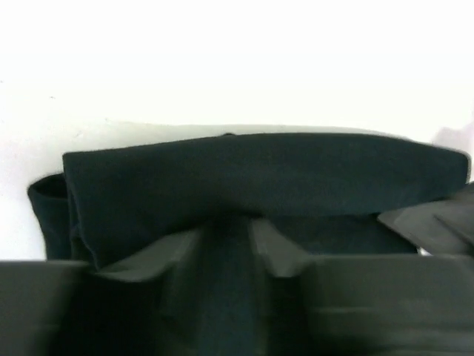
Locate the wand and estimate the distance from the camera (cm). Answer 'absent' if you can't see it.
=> absent
Is 1.5 cm more than the distance from the fingertips to the t-shirt near (x=259, y=175)? True or false? Answer 'absent' if you can't see it.
=> false
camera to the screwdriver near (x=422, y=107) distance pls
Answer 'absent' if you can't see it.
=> absent
